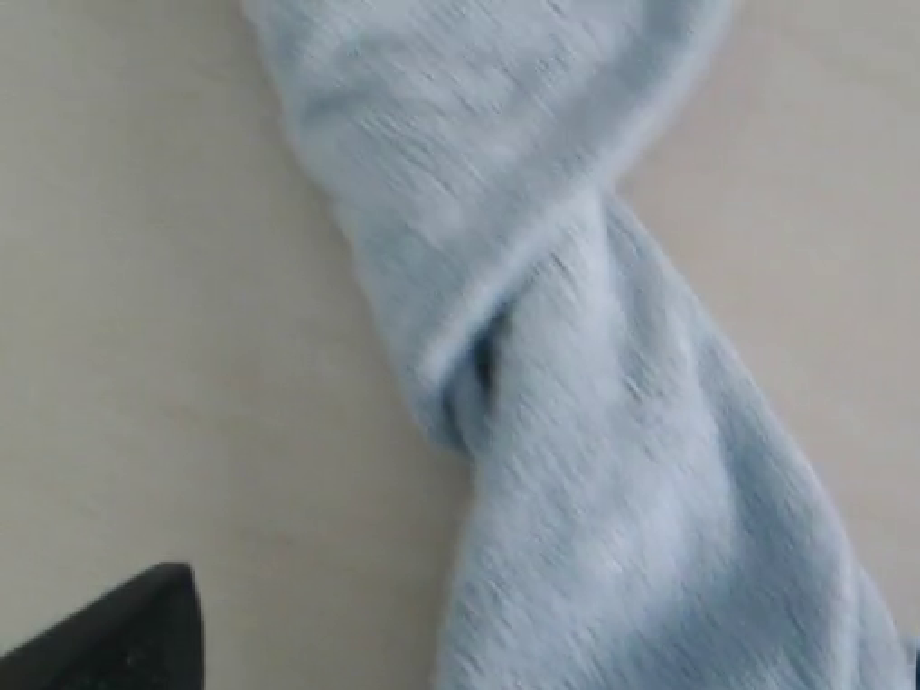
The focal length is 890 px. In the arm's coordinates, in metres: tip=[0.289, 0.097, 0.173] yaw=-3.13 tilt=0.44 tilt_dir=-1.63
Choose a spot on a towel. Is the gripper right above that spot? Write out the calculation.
Towel: pixel (676, 687)
Where the gripper would land: (548, 546)
Offset right in the picture ≈ 0.038 m
Offset up in the picture ≈ -0.039 m
Picture right, in the arm's axes = (cos(yaw), sin(yaw)) = (cos(-3.13), sin(-3.13)) = (-1.000, -0.012)
Picture up, in the arm's axes = (-sin(yaw), cos(yaw)) = (0.012, -1.000)
Move = offset right × picture right + offset up × picture up = 0.038 × (-1.000, -0.012) + (-0.039) × (0.012, -1.000) = (-0.038, 0.039) m
Target = tip + move = (0.289, 0.097) + (-0.038, 0.039) = (0.251, 0.136) m
Length of the move = √((-0.038)² + 0.039²) = 0.054 m
Lined up (within 0.02 m)? 0.054 ≥ 0.02, so no
